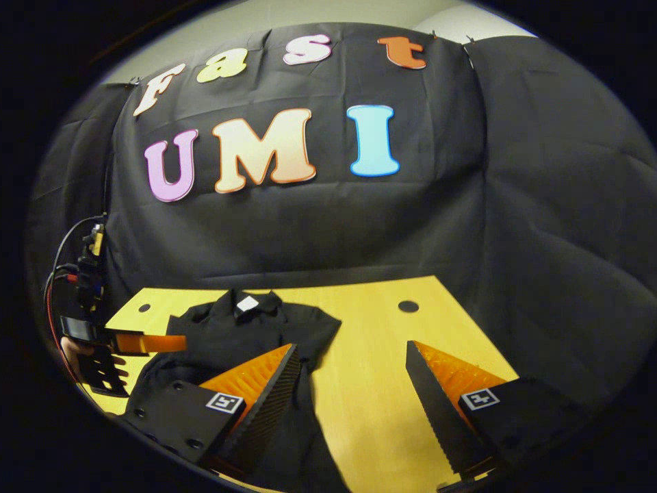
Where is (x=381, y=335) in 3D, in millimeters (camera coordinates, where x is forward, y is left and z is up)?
(450, -115, -220)

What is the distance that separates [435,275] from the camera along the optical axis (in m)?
0.904

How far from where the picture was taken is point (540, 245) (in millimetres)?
539

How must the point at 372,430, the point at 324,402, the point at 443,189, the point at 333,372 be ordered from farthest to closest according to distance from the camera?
the point at 443,189 > the point at 333,372 > the point at 324,402 > the point at 372,430

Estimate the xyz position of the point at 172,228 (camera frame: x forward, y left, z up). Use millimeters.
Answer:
(774, 652, 104)

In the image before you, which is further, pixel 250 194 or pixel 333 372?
pixel 250 194

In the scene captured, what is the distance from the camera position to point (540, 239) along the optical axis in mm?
537

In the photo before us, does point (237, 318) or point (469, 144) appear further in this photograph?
point (469, 144)

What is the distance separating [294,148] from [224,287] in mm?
671

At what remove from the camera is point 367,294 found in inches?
24.52

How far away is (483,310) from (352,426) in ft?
3.283

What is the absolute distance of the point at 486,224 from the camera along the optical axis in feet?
2.690

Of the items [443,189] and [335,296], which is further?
[443,189]

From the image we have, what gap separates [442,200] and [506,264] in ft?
1.369

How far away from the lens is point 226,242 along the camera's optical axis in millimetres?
811

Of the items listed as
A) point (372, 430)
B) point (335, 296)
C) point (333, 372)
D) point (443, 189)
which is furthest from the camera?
point (443, 189)

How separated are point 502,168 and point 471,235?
36.7 centimetres

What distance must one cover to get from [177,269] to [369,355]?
886mm

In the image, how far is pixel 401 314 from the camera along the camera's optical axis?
51.7 centimetres

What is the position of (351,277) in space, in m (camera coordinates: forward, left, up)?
(0.887, -0.091, -0.138)

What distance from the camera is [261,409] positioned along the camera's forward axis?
0.218 feet

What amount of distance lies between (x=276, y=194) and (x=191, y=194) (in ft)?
1.155

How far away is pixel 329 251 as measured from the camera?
2.749 ft
